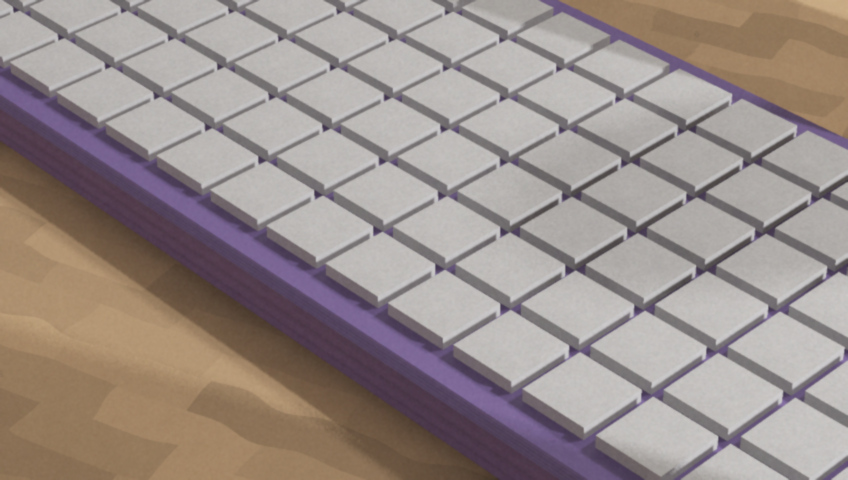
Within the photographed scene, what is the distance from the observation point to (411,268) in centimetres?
44.2

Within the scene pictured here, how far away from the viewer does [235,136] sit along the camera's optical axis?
1.597 ft

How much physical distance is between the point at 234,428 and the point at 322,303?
0.032 meters

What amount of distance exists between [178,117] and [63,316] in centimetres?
5.9

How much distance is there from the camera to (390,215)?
458mm

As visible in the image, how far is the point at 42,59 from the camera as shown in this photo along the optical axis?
1.682 ft

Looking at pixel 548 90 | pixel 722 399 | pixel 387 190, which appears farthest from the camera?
pixel 548 90

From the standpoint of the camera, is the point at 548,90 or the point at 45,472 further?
the point at 548,90

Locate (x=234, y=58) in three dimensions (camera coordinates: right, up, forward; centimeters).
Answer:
(-4.5, 4.3, 51.4)

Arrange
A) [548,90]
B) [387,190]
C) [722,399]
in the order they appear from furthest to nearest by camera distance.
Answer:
[548,90] > [387,190] > [722,399]

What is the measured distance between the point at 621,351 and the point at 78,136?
14.5 centimetres

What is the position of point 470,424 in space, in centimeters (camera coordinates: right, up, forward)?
(0.9, -3.5, 41.1)

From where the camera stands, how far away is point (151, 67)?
20.04 inches

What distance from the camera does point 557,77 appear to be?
0.503 m

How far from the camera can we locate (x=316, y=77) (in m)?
0.509

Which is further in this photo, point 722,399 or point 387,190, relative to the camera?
point 387,190

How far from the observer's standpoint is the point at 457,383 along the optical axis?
1.366 ft

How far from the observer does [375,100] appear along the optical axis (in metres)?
0.498

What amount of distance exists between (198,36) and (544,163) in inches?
3.92

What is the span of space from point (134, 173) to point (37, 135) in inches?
1.27

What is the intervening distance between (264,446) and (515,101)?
119 mm

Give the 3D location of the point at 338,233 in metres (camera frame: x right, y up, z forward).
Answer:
(-0.018, 0.001, 0.453)

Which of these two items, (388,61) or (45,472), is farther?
(388,61)
